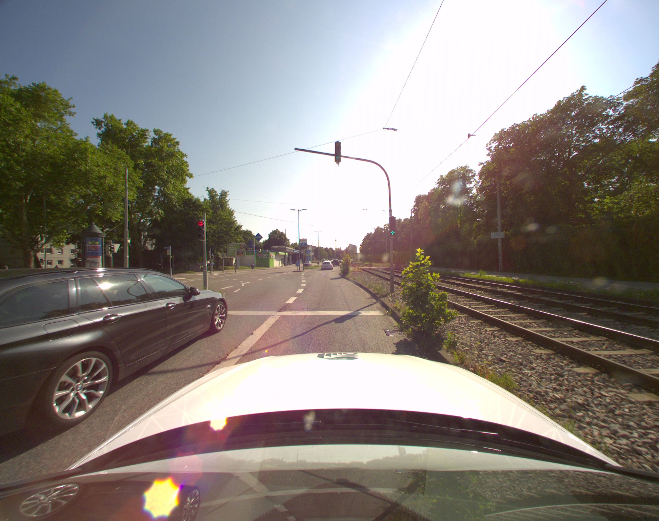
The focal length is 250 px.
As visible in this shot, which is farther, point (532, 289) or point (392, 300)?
point (532, 289)

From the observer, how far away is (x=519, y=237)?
18.4 m

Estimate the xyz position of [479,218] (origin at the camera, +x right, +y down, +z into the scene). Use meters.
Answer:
(19.49, -5.36, 32.98)

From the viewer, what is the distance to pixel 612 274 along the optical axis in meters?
12.8

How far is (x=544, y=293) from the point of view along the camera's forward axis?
9.67 metres

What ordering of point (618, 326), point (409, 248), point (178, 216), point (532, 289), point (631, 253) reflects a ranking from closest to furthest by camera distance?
point (618, 326)
point (532, 289)
point (631, 253)
point (178, 216)
point (409, 248)

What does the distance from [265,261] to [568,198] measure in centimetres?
5476

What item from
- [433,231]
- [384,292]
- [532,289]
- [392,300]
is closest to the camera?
[392,300]

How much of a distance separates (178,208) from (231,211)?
99.3 ft

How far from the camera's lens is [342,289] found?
12841 millimetres

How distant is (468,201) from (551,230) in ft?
73.8

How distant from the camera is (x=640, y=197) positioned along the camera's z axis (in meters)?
16.8

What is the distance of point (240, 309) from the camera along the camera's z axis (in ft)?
25.3

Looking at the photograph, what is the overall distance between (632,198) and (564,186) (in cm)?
573

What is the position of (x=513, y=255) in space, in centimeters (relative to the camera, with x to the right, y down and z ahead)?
(1443, -33, 1982)

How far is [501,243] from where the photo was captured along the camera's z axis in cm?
2087

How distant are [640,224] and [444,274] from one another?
36.3 feet

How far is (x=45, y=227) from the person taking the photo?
26401mm

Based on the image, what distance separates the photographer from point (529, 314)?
255 inches

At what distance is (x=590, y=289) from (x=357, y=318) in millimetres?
10425

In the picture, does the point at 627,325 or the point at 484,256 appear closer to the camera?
the point at 627,325

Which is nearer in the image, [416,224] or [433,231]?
[433,231]

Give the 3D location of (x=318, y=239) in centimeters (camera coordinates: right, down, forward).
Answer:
(-382, -468, 6087)
